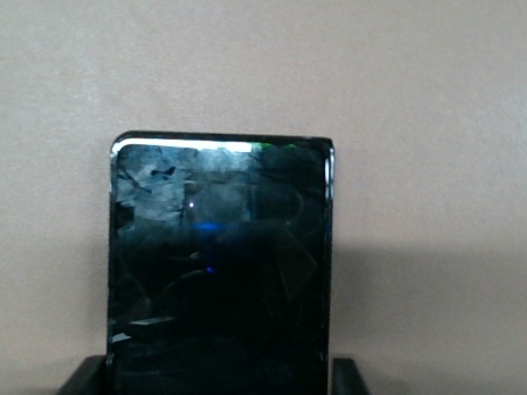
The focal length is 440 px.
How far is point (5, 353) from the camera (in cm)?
14.8
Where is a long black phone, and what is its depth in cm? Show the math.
Position in the image: (218, 293)
Opposite edges: (108, 302), (329, 307)
Apparent size = √((329 - 108)² + (307 - 302)²) = 221 px
Physical size ≈ 6.5 cm
Distance = focal length · physical size / apparent size = 440 · 6.5 / 221 = 12.9 cm
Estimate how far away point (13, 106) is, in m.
0.14
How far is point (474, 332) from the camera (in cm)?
15.7
